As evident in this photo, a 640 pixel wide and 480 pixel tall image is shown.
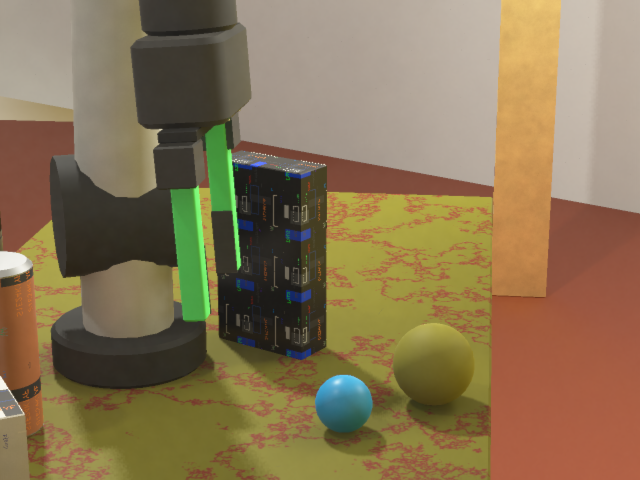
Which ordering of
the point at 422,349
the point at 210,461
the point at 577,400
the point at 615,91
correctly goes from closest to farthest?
the point at 210,461 → the point at 422,349 → the point at 577,400 → the point at 615,91

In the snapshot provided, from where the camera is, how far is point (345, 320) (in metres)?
1.227

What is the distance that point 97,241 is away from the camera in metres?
1.049

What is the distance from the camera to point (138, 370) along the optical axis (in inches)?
42.22

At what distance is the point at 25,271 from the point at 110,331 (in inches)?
5.88

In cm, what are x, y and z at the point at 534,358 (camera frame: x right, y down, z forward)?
(49.3, 27.3, 308.0)

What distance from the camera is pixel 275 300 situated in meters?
1.136

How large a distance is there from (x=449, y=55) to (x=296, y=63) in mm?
670

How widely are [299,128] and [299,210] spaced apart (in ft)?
12.868

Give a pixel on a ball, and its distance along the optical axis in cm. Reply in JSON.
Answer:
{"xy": [343, 403], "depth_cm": 97.9}

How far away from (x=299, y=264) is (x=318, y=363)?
0.087m

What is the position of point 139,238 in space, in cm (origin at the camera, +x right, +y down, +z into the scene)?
(-14.3, -0.1, 105.9)

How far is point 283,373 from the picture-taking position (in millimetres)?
1109

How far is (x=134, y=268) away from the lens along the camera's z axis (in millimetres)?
1075

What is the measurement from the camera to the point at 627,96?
4151 millimetres

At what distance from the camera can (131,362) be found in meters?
1.069

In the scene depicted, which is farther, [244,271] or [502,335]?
[502,335]

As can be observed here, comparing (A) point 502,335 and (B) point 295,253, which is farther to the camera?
(A) point 502,335
